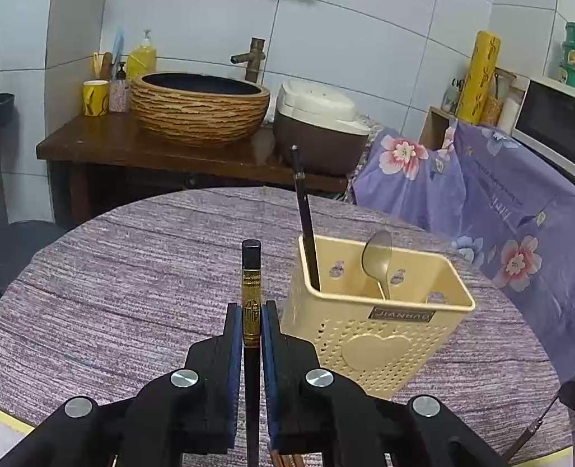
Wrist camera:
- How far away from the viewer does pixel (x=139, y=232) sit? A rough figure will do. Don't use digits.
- Four hundred sixty-seven millimetres
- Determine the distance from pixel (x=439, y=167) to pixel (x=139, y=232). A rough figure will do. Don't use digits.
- Seven hundred ninety-three millimetres
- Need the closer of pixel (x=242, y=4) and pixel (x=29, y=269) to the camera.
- Pixel (x=29, y=269)
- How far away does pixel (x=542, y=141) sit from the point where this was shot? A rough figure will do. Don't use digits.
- Eight hundred twenty-four millimetres
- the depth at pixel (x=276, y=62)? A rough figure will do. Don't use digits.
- One thousand eighty-eight millimetres
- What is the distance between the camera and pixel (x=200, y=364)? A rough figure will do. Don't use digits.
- Eighty-three millimetres
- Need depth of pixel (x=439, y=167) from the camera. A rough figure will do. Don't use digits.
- Eight hundred ninety-one millimetres
